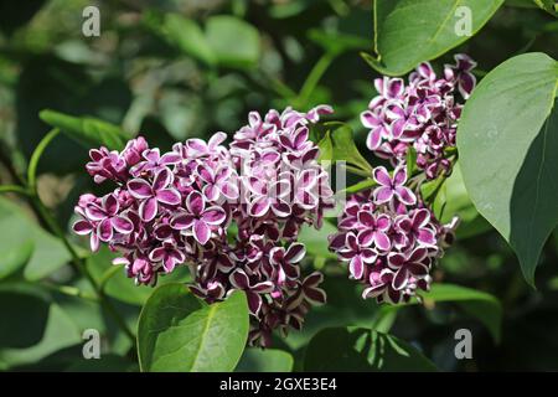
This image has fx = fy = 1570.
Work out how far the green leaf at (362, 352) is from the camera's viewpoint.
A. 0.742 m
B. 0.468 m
A. 0.742 m
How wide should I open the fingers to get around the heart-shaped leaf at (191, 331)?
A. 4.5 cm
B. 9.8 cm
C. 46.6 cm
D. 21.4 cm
A. 4.5 cm
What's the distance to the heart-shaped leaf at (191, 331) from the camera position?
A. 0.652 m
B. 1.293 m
A. 0.652 m
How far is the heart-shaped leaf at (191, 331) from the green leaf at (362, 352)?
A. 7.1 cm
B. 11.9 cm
B. 11.9 cm
